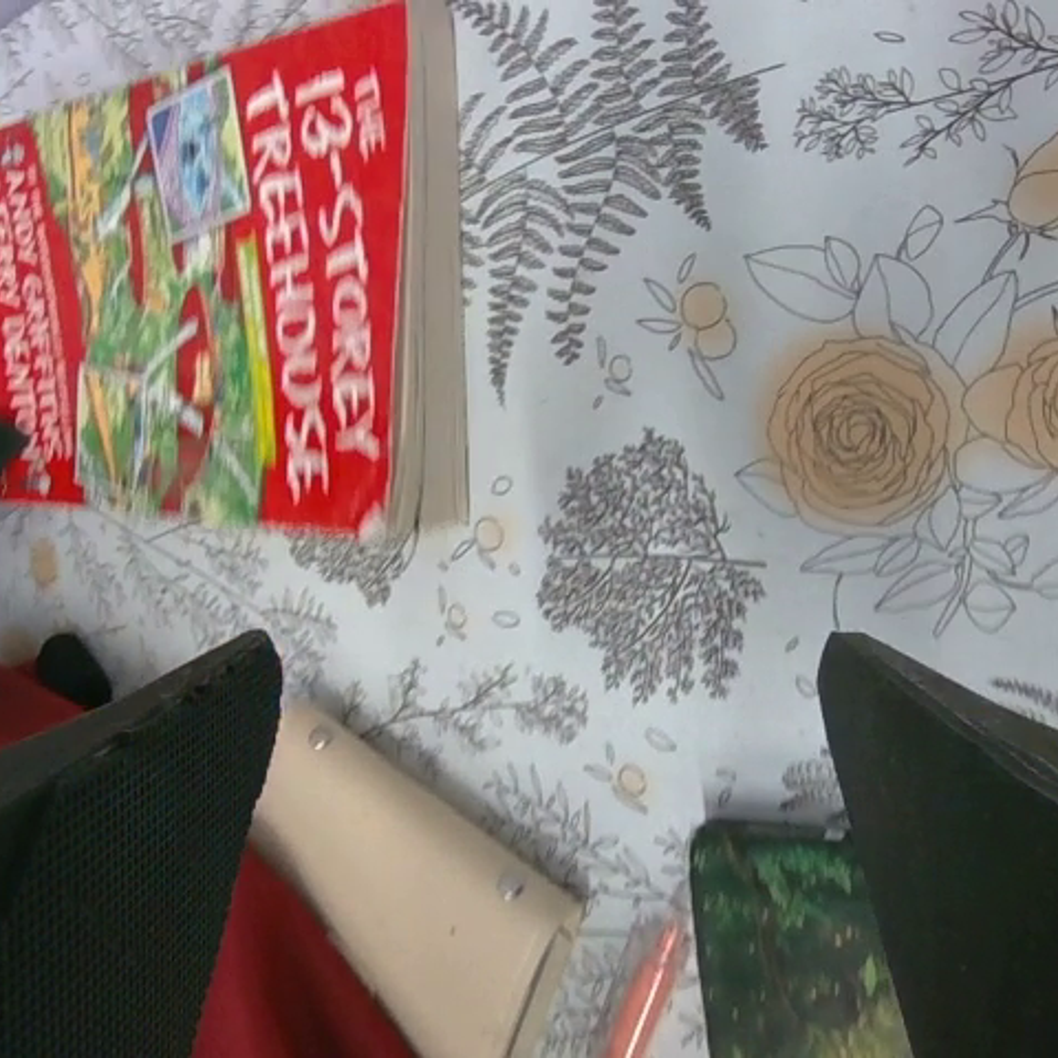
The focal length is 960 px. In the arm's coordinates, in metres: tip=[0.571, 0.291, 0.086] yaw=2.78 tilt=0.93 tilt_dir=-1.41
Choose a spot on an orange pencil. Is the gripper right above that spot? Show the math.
Orange pencil: pixel (649, 992)
Spot straight below the gripper: (748, 589)
Error right in the image: about -0.023 m
Error up in the image: about -0.102 m
Image right, in the arm's axes = (cos(yaw), sin(yaw)) = (cos(2.78), sin(2.78)) = (-0.935, 0.354)
Image up, in the arm's axes = (-sin(yaw), cos(yaw)) = (-0.354, -0.935)
Move = error right * image right + error up * image up = -0.023 * (-0.935, 0.354) + (-0.102) * (-0.354, -0.935) = (0.058, 0.087) m
Goal = tip + move = (0.571, 0.291) + (0.058, 0.087) = (0.629, 0.378) m
Distance to move = sqrt(0.058^2 + 0.087^2) = 0.105 m
Lined up (within 0.02 m)? 0.105 >= 0.02, so no
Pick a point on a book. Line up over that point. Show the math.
Book: pixel (221, 203)
Spot straight below the gripper: (748, 589)
Error right in the image: about -0.152 m
Error up in the image: about 0.102 m
Image right, in the arm's axes = (cos(yaw), sin(yaw)) = (cos(2.78), sin(2.78)) = (-0.935, 0.354)
Image up, in the arm's axes = (-sin(yaw), cos(yaw)) = (-0.354, -0.935)
Move = error right * image right + error up * image up = -0.152 * (-0.935, 0.354) + 0.102 * (-0.354, -0.935) = (0.106, -0.149) m
Goal = tip + move = (0.571, 0.291) + (0.106, -0.149) = (0.677, 0.142) m
Distance to move = sqrt(0.106^2 + (-0.149)^2) = 0.183 m
Already lined up (within 0.02 m)? 0.183 >= 0.02, so no
